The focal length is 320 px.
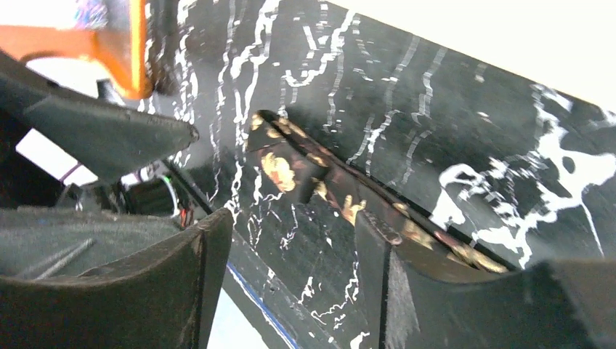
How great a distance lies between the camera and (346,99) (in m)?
0.215

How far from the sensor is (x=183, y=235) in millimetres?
105

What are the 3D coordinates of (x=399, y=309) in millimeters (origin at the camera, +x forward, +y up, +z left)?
(84, -35, -24)

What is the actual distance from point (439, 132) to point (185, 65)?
0.981ft

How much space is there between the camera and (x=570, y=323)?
0.034 meters

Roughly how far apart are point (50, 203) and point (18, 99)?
0.207 feet

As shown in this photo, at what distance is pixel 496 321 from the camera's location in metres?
0.047

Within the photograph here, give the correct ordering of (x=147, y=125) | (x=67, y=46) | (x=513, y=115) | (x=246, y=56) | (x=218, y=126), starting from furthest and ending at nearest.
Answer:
(x=67, y=46) → (x=218, y=126) → (x=246, y=56) → (x=147, y=125) → (x=513, y=115)

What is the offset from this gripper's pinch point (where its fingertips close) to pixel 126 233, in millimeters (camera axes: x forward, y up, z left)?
(-20, -6, 68)

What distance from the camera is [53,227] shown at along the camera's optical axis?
0.118m

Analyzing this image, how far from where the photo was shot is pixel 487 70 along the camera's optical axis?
0.502ft

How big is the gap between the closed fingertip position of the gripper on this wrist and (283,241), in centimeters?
17.2

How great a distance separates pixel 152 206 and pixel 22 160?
25.9cm

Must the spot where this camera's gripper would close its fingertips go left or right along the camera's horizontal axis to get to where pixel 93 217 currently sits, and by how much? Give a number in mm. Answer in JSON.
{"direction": "left", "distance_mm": 78}

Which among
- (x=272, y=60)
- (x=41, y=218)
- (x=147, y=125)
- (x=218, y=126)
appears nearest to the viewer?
(x=41, y=218)

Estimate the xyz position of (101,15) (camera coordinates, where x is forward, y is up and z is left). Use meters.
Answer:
(0.431, 0.224, 0.287)

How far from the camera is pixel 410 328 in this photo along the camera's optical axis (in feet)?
0.245

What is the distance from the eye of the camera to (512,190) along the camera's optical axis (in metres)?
0.159

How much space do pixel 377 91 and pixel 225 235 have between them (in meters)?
0.127

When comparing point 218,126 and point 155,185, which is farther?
point 155,185

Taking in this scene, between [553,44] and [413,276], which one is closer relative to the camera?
[413,276]

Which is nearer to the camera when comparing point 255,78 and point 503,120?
point 503,120

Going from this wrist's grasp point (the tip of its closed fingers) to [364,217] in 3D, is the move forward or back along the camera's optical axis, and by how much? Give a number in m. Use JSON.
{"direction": "back", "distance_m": 0.019}

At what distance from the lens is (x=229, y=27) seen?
0.931 feet

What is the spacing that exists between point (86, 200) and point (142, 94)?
0.152 metres

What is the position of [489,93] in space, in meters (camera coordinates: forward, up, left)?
(0.154, 0.042, -0.090)

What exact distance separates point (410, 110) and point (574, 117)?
0.076 metres
